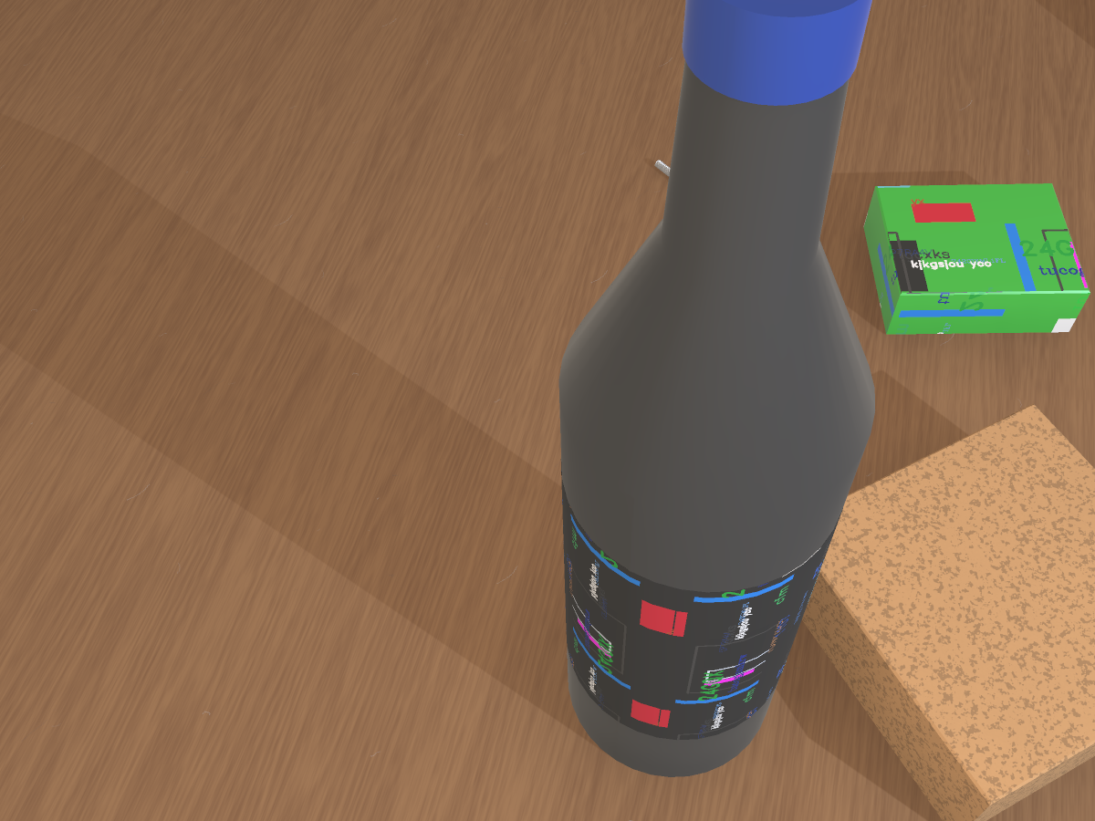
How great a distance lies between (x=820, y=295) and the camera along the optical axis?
23.5 cm

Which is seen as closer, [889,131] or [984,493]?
[984,493]

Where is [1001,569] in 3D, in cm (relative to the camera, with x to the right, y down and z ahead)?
(16.1, 5.6, 40.4)

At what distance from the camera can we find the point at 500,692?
427mm

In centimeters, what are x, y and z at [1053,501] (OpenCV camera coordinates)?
(18.6, 3.3, 41.9)

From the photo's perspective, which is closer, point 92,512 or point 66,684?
point 66,684

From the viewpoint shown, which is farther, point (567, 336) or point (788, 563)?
point (567, 336)

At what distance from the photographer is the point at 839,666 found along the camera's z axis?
1.393 feet

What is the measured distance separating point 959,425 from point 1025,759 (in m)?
0.164

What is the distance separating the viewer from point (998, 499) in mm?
420

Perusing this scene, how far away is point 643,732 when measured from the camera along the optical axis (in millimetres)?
376

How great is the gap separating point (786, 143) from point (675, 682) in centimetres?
18.8

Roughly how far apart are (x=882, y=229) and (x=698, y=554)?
0.302 metres

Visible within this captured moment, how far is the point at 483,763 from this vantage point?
1.351 ft

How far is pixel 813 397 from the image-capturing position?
24.3cm

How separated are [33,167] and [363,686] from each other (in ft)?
1.142

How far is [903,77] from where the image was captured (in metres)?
0.620

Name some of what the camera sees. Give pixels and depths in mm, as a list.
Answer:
- bottle (715, 401): 239 mm
